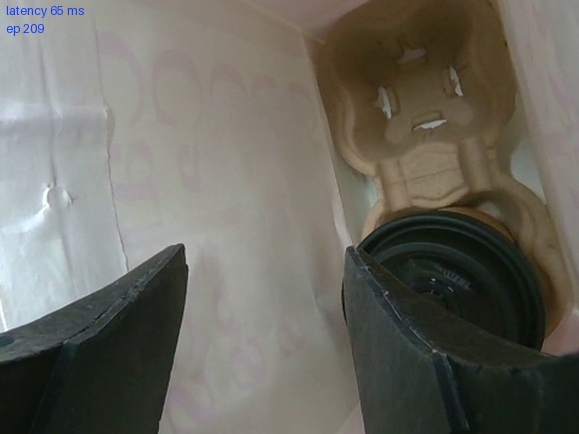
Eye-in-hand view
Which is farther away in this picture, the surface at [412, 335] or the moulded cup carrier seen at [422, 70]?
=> the moulded cup carrier seen at [422, 70]
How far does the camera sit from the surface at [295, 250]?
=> about 24.4 cm
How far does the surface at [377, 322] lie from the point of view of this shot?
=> about 9.7 cm
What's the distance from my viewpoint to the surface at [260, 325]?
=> about 20.9 cm
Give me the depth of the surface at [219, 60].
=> about 21.7 cm
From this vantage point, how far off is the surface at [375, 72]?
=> about 30.0 cm
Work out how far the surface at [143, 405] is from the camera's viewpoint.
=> about 10.5 cm
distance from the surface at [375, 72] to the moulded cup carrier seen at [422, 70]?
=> about 2.9 cm
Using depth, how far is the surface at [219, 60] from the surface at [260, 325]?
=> about 12.1 cm
